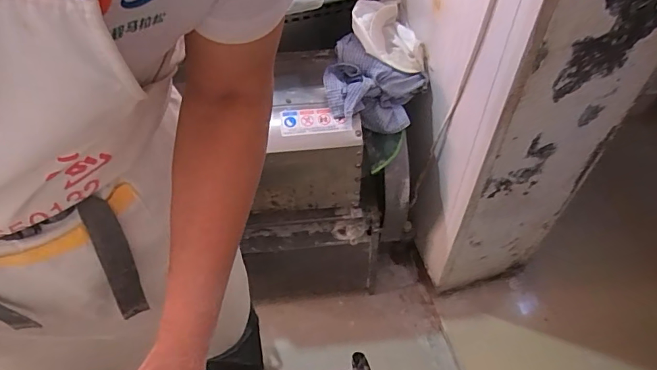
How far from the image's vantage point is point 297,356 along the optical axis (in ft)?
4.289

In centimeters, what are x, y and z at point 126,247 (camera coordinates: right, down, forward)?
(-21.2, 6.6, 46.3)

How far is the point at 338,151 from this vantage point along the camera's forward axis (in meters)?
0.958

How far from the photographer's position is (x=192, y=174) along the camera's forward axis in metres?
0.414

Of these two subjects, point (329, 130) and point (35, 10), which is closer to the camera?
point (35, 10)

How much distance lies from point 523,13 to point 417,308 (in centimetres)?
97.2

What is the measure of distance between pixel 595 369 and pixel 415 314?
0.504 meters

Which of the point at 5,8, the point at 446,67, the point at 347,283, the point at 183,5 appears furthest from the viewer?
the point at 347,283

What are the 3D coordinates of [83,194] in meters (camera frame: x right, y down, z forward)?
(-0.218, 0.009, 0.395)

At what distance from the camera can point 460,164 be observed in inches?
36.93

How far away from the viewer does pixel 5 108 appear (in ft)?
0.786

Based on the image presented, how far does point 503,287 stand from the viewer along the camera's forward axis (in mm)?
1329

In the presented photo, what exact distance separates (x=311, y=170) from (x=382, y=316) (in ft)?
2.037

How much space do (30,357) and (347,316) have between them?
0.892m

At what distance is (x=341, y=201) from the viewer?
1093 mm

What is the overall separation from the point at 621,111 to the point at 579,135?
78mm

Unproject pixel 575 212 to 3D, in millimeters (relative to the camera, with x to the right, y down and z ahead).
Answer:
(948, 108, 1704)

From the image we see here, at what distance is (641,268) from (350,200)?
114.3 centimetres

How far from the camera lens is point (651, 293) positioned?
1501mm

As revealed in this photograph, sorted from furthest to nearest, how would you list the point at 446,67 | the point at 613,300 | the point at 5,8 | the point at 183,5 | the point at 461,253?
the point at 613,300 → the point at 461,253 → the point at 446,67 → the point at 183,5 → the point at 5,8

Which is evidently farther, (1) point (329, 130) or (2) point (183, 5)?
(1) point (329, 130)

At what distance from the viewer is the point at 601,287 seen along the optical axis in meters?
1.620

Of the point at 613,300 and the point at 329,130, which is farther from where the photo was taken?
the point at 613,300
